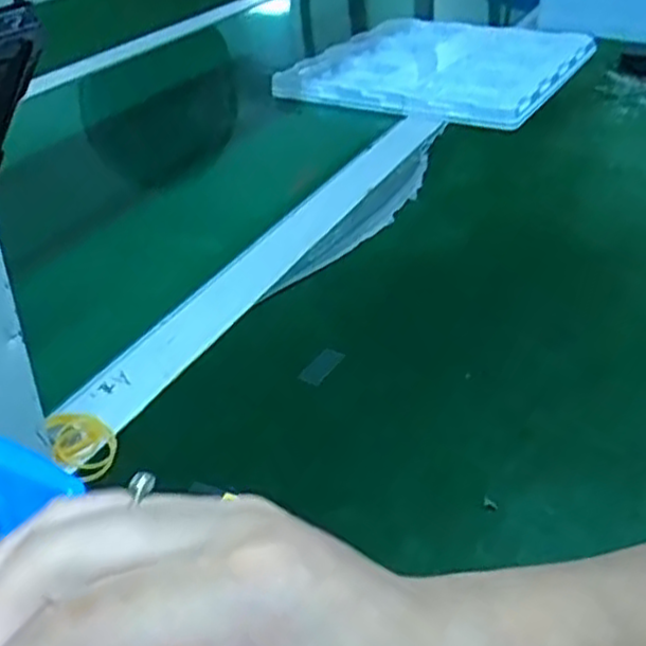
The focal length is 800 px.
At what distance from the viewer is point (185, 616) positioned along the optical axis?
14.8 centimetres

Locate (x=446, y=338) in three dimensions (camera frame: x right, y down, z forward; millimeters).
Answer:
(77, 10, 500)

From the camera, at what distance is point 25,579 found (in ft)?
0.544

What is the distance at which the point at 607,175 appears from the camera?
0.711 m

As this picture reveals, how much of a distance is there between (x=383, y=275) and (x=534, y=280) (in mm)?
105

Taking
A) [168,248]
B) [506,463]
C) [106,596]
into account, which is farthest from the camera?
[168,248]

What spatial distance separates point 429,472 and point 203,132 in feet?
5.128

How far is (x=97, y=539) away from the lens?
0.168 metres

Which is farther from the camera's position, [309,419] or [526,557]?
[309,419]

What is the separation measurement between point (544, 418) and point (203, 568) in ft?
1.034

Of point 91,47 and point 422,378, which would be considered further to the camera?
point 91,47

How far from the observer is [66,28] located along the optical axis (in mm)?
1856

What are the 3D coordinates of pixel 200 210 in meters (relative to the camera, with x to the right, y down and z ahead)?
(-0.308, -0.284, 2.004)

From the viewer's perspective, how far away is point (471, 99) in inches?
31.97

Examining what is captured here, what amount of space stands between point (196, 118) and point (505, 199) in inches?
52.94

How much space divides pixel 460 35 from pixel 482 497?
31.21 inches

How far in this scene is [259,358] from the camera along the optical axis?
1.541 ft

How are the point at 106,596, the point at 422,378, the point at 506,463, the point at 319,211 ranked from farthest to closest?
the point at 319,211, the point at 422,378, the point at 506,463, the point at 106,596

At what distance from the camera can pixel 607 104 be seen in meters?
0.856

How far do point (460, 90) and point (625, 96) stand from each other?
0.634 feet

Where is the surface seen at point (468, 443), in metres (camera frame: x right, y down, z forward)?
(0.075, 0.062, 0.408)

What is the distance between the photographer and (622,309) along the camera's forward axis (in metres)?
0.522

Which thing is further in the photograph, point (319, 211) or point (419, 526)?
point (319, 211)
